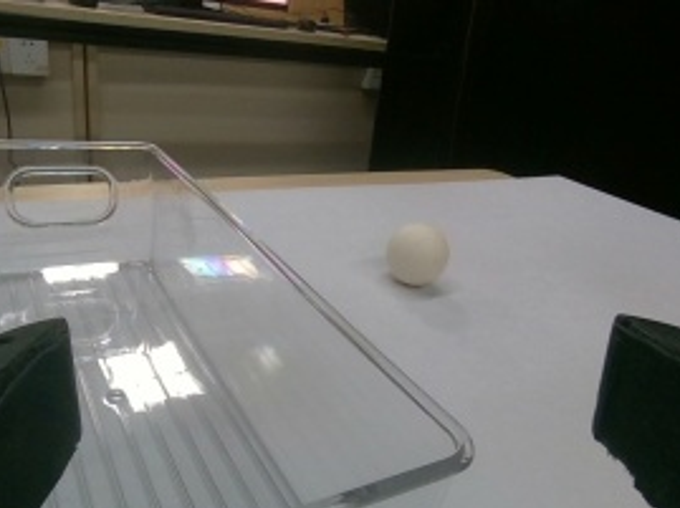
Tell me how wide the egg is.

Probably around 3.7 cm.

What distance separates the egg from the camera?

Maybe 33.8 cm.

